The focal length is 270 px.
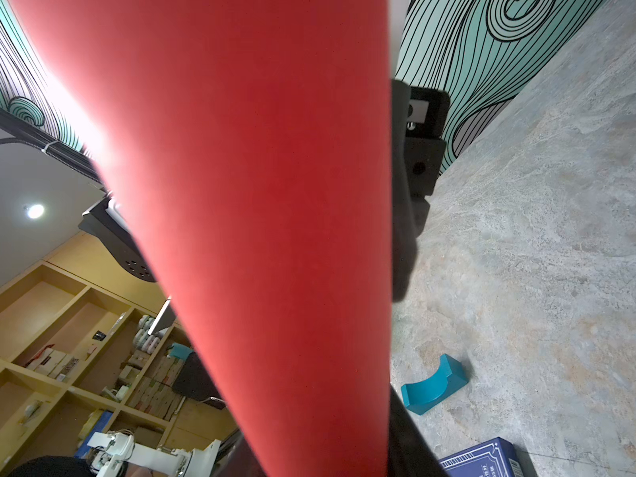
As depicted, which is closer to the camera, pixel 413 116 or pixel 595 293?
pixel 413 116

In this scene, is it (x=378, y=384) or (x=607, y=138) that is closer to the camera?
(x=378, y=384)

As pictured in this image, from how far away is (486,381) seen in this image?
10.75 inches

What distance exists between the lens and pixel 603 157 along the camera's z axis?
0.899 feet

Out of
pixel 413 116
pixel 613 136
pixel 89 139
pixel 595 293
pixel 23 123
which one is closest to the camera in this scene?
pixel 89 139

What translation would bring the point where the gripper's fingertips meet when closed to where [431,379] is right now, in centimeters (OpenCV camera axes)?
(13.4, 10.9, 22.5)

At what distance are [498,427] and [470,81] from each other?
53.3 cm

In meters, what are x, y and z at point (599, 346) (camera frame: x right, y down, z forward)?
(0.225, 0.080, 0.209)

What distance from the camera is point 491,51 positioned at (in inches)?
18.75

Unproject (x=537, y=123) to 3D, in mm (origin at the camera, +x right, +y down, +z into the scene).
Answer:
(320, -157, 380)

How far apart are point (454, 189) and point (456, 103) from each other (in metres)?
0.179

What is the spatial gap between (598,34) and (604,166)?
23.2cm

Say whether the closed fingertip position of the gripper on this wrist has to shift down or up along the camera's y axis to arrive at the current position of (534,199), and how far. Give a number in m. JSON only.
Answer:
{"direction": "up", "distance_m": 0.095}

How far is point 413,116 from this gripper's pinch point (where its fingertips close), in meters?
0.117

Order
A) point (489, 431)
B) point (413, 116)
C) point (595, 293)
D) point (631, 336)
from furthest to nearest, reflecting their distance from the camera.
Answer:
1. point (489, 431)
2. point (595, 293)
3. point (631, 336)
4. point (413, 116)

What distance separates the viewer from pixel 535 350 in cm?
24.7

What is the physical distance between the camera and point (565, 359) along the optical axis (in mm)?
224

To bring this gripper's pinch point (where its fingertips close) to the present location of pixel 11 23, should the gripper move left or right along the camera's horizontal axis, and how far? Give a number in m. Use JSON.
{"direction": "left", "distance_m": 0.620}

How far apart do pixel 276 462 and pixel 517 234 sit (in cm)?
36.8

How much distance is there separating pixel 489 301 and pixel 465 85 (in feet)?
1.341

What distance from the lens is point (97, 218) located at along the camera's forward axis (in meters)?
0.316

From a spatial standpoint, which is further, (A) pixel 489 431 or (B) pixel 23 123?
(B) pixel 23 123

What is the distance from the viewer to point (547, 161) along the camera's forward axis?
13.16 inches

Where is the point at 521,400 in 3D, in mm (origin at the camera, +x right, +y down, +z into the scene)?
(184, 136, 238)

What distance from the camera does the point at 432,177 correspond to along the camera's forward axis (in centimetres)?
13.2

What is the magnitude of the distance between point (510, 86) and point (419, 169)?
54.4cm

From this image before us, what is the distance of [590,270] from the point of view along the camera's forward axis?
23.8cm
